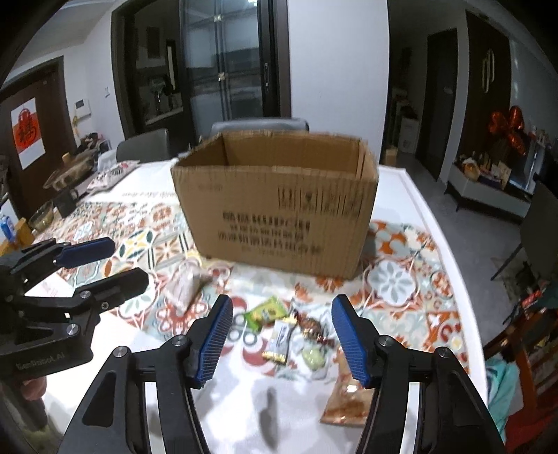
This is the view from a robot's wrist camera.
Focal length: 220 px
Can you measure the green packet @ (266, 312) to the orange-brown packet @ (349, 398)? Somewhere around 13.0 cm.
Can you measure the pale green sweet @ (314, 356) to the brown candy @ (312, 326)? Somewhere around 3.3 cm.
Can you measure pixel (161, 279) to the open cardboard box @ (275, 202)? Somewhere around 21.4 cm.
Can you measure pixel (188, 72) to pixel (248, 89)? Somewhere around 51.8 cm.
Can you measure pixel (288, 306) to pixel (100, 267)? Somewhere around 36.3 cm.
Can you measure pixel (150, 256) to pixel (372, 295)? Somewhere around 35.6 cm.
